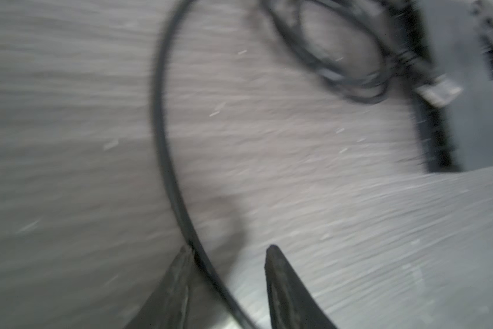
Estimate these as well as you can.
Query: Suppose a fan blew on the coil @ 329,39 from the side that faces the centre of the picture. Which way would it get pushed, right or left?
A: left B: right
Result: B: right
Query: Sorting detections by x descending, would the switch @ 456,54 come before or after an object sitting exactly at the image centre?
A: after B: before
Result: B: before
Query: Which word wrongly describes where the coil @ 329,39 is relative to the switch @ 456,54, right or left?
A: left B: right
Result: B: right
